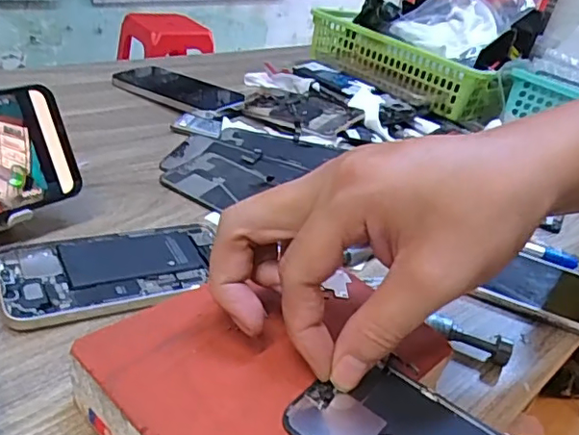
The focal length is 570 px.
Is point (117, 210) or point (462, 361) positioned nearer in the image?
point (462, 361)

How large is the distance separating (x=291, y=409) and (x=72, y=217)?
241 millimetres

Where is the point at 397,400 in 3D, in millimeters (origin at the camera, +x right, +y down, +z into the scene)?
(51, 86, 261)

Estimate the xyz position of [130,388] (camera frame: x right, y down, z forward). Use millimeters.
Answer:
(-68, 73, 239)

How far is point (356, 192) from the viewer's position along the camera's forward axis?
0.751ft

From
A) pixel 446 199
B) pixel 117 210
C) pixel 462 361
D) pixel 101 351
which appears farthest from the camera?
pixel 117 210

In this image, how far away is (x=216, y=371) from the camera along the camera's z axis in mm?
256

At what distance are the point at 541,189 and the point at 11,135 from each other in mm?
310

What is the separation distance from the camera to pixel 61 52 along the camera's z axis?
7.670ft

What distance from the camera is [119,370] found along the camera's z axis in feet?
0.810

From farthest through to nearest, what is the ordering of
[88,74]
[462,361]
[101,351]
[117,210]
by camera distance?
[88,74] → [117,210] → [462,361] → [101,351]

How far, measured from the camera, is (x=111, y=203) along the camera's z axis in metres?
0.434

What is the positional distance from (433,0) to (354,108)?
0.754ft

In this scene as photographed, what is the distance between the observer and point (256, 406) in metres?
0.244

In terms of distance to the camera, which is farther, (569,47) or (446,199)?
(569,47)

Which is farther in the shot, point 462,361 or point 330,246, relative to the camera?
point 462,361

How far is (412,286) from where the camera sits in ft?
0.760

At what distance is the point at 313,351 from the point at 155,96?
0.442 meters

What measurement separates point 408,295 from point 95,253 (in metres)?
0.220

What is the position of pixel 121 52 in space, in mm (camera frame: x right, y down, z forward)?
(-648, -636, 2213)

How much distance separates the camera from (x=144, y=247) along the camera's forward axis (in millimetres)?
382

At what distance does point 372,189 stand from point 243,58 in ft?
2.042

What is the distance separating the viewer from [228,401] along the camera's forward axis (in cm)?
24.4
